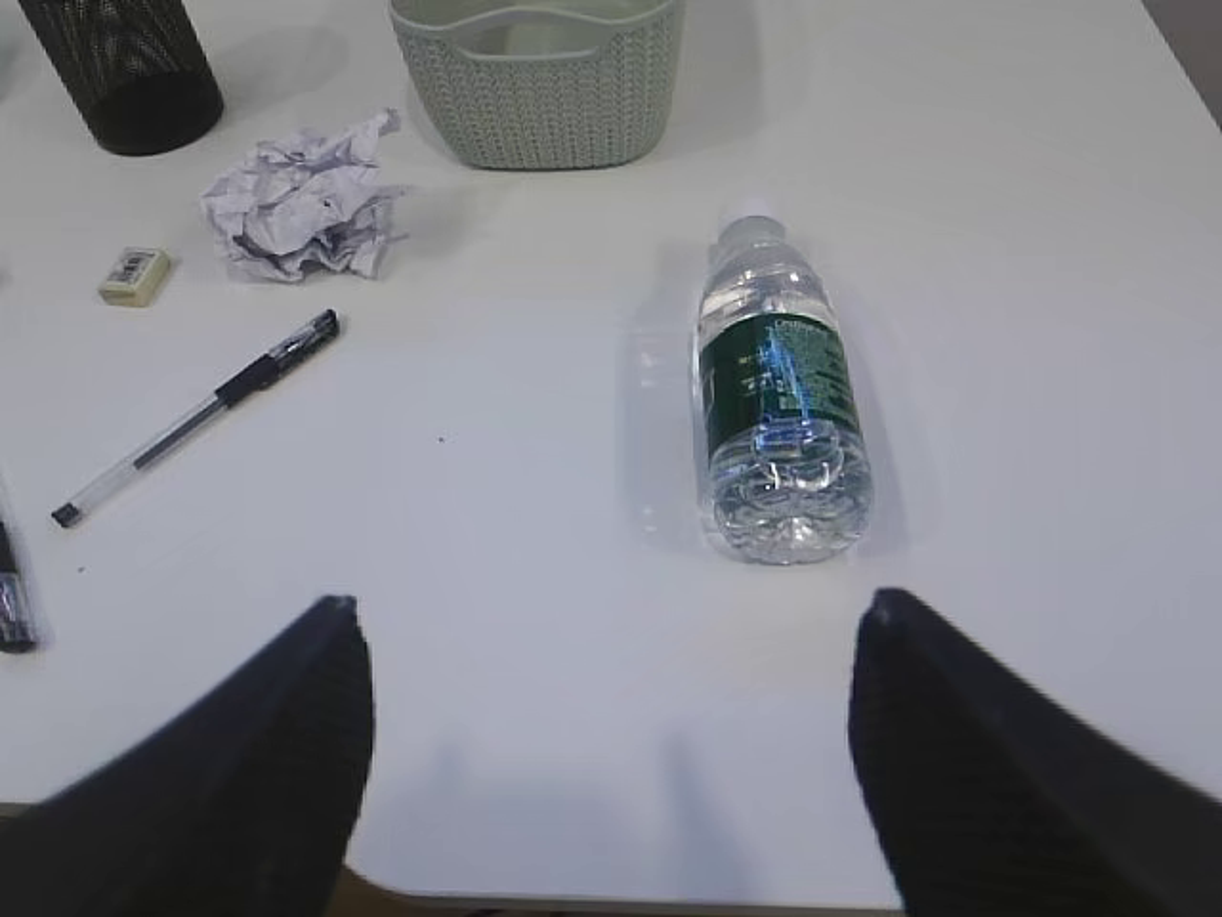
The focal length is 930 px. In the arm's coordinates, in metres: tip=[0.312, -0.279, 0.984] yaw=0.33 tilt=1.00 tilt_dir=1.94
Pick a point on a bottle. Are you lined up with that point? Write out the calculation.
Bottle: at (772, 409)
Where the gripper would land if it went straight down: (640, 866)
Error right in the image ≈ 0.056 m
Error up in the image ≈ 0.145 m
Image right, in the arm's axes = (cos(yaw), sin(yaw)) = (cos(0.33), sin(0.33)) = (0.946, 0.324)
Image up, in the arm's axes = (-sin(yaw), cos(yaw)) = (-0.324, 0.946)
Move = error right × image right + error up × image up = 0.056 × (0.946, 0.324) + 0.145 × (-0.324, 0.946) = (0.006, 0.155) m
New position = tip + move = (0.312, -0.279) + (0.006, 0.155) = (0.318, -0.124) m
Length of the move = √(0.006² + 0.155²) = 0.155 m
Lined up (within 0.02 m)? 0.155 ≥ 0.02, so no
